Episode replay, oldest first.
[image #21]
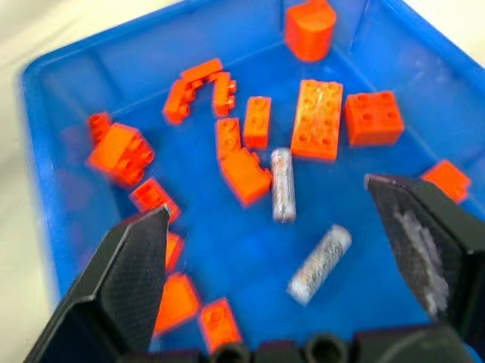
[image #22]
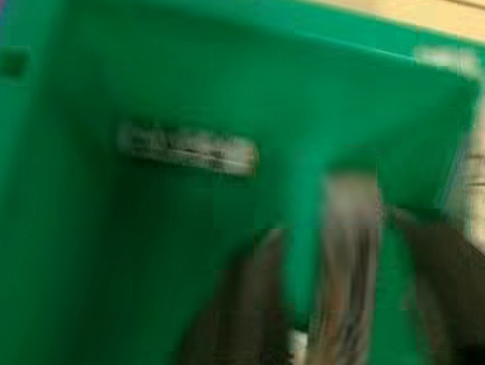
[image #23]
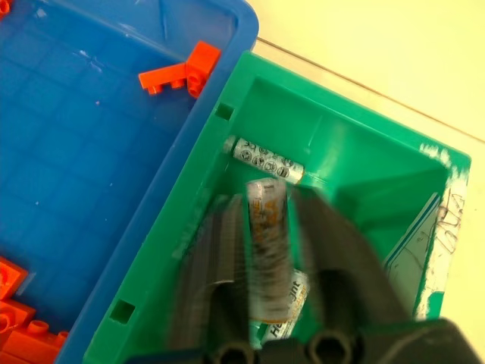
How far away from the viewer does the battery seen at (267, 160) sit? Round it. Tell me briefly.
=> 7 in from the camera.
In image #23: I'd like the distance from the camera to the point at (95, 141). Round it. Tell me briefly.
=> Roughly 7 in.
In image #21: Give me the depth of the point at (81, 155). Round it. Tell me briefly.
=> Close to 7 in.
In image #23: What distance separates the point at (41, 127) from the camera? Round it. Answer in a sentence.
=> The point at (41, 127) sits about 7 in away.
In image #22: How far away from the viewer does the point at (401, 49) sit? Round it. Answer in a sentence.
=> It's about 5 in away.
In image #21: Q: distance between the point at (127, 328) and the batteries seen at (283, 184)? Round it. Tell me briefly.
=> Approximately 6 in.
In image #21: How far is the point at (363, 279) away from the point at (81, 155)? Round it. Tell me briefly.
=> Roughly 7 in.
